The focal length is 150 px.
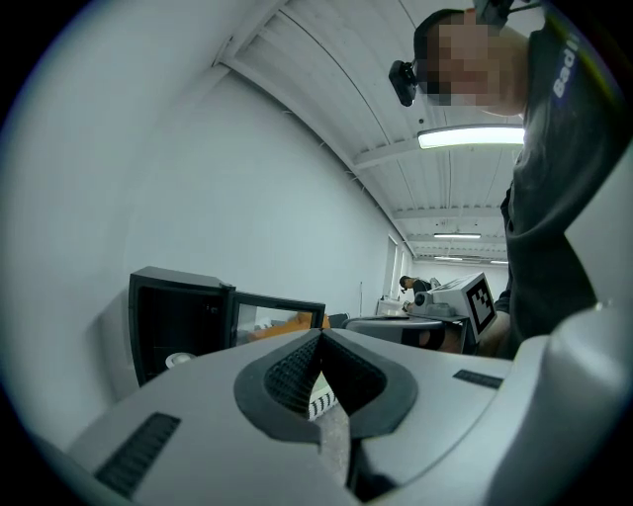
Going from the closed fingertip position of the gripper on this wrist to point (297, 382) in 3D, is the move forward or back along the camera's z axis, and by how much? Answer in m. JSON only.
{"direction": "back", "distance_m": 0.035}

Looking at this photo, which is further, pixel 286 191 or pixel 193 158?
pixel 286 191

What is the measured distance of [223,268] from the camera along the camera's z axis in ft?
3.09

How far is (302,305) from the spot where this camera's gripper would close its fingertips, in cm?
47.2

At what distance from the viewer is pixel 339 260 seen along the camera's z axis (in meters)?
1.88

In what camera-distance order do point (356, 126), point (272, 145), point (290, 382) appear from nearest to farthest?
point (290, 382) < point (272, 145) < point (356, 126)

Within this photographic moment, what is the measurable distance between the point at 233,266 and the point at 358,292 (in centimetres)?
181.2

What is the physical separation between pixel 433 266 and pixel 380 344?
4.93m

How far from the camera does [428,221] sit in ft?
9.62

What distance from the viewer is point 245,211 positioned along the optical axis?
1.05 meters

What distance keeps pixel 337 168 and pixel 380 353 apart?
2163 millimetres

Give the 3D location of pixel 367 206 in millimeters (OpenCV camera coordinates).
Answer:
(850, -805, 2407)

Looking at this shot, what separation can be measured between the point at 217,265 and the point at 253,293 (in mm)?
352

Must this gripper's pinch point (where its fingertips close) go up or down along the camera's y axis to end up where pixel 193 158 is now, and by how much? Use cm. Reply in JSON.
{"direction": "up", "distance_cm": 69.6}

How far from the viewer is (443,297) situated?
15.5cm

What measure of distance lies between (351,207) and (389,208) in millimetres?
1324

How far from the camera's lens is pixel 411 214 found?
276.3cm

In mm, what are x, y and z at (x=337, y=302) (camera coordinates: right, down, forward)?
(261, 641, 1857)

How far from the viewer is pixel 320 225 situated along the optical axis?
1.63m

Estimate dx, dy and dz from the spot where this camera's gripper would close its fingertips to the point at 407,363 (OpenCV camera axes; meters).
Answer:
(0.036, 0.000, -0.054)

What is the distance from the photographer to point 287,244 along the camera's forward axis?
1327 millimetres

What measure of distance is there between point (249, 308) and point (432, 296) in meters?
0.56

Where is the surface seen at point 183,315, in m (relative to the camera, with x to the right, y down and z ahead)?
(-0.650, 0.305, 0.550)

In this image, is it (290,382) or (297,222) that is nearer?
(290,382)

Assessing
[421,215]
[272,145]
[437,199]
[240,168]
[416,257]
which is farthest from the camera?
[416,257]

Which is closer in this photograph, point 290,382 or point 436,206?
point 290,382

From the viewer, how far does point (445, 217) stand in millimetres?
2321
